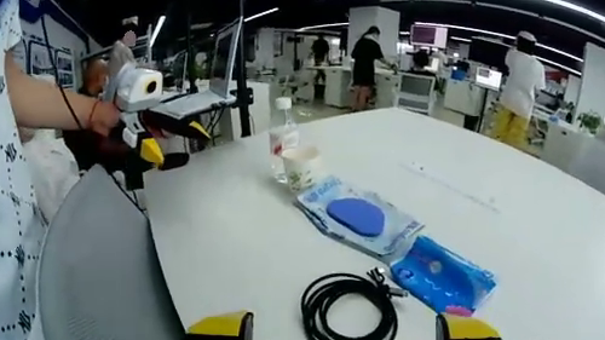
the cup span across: 6.8cm
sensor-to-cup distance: 45.9cm
